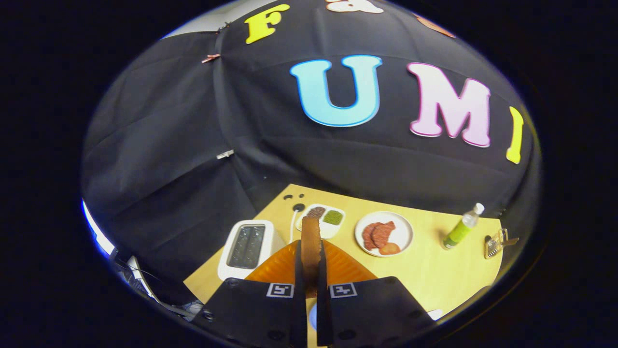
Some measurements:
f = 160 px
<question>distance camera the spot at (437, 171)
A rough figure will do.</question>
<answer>47 cm</answer>
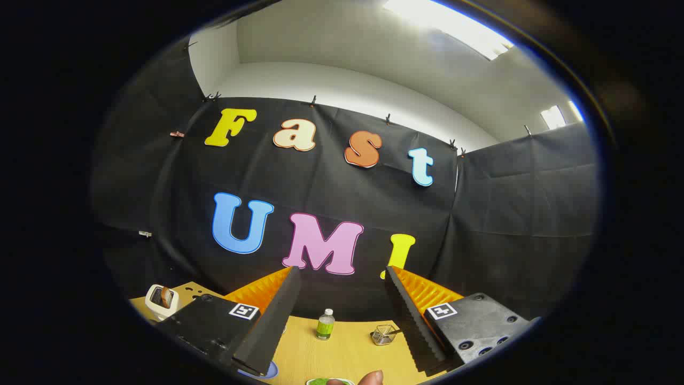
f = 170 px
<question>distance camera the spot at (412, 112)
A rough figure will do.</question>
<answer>129 cm</answer>
